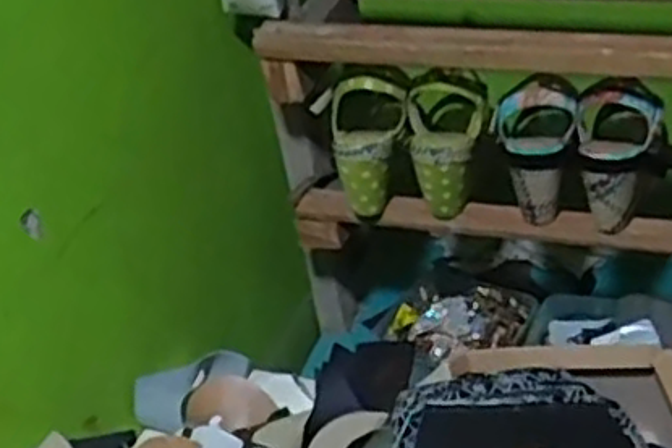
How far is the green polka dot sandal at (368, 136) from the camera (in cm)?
98.1
